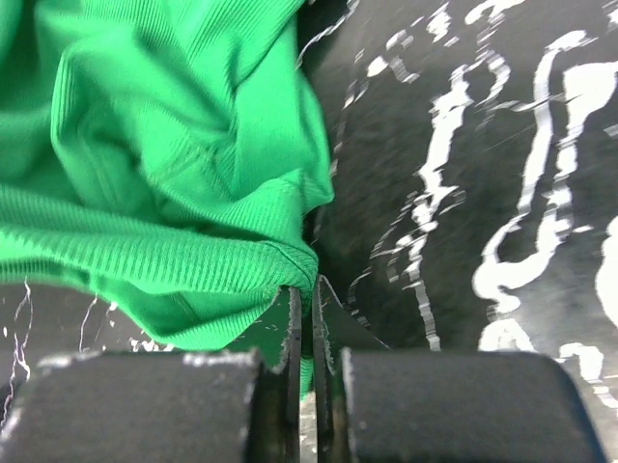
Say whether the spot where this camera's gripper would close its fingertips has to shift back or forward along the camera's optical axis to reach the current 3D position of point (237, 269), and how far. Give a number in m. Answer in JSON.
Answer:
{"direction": "back", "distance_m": 0.019}

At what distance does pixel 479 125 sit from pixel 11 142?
199mm

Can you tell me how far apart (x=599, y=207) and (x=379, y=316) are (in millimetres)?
89

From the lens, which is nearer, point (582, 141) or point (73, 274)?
point (582, 141)

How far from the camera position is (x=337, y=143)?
0.544 feet

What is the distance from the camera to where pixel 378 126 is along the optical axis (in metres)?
0.16

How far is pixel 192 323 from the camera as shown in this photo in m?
0.16

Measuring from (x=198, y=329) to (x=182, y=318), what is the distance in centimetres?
1.2

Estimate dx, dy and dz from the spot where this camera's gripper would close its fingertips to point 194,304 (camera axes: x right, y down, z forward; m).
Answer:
(-0.047, 0.009, 0.007)

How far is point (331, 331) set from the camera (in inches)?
3.50

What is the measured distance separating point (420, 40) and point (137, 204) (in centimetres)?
14.2

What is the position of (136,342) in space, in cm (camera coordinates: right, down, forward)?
(-9.1, 5.5, 19.3)

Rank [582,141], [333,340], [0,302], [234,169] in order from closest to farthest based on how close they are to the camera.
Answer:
1. [333,340]
2. [582,141]
3. [234,169]
4. [0,302]

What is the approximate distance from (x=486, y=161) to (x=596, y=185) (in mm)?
38

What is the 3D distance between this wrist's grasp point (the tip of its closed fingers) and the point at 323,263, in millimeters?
17

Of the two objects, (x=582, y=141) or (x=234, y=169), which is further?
(x=234, y=169)

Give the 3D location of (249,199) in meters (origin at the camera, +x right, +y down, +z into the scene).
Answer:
(-0.025, -0.014, 0.149)

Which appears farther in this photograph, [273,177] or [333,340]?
[273,177]

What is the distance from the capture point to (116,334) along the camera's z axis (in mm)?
198

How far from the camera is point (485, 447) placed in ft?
0.09

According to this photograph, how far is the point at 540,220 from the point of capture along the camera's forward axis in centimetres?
13.8

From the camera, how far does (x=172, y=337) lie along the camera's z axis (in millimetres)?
155

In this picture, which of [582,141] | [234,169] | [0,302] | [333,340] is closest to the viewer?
[333,340]

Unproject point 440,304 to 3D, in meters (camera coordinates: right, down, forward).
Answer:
(0.050, 0.027, 0.147)

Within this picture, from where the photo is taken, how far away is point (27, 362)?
21.7cm

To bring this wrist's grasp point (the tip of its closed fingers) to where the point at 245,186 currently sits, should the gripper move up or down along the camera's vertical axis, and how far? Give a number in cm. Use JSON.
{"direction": "up", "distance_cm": 4.1}

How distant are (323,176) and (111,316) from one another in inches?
5.36
